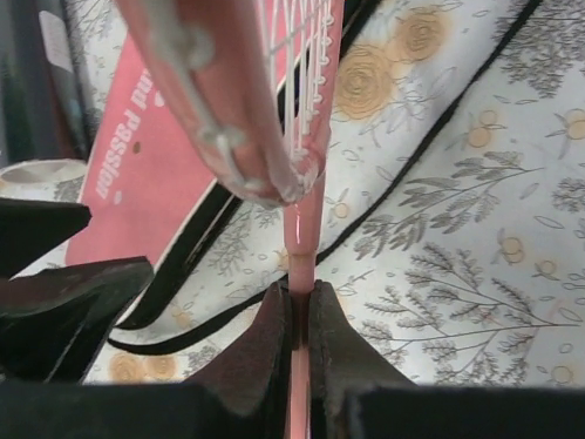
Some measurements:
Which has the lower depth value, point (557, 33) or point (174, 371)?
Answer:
point (557, 33)
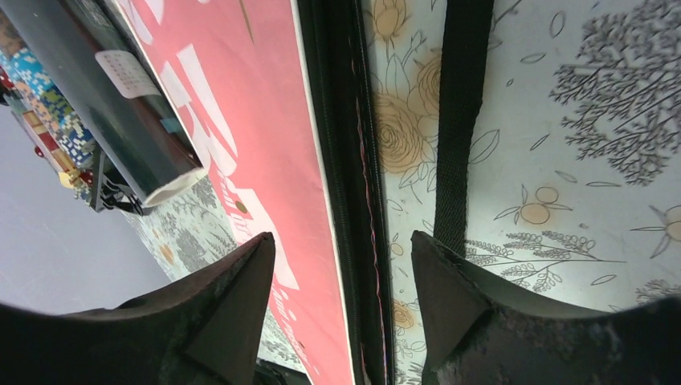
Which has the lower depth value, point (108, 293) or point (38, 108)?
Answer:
point (38, 108)
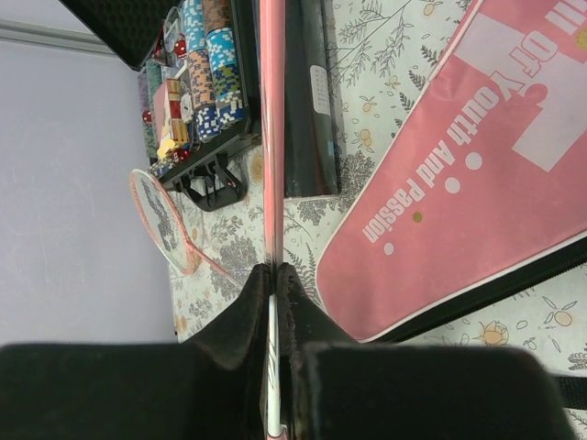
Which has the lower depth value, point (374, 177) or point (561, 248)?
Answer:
point (561, 248)
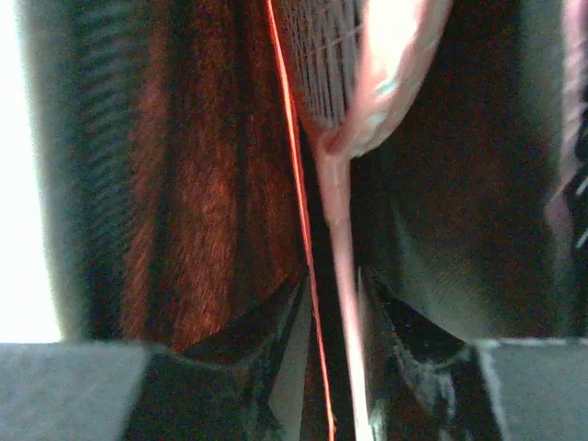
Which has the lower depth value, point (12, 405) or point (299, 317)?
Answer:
point (12, 405)
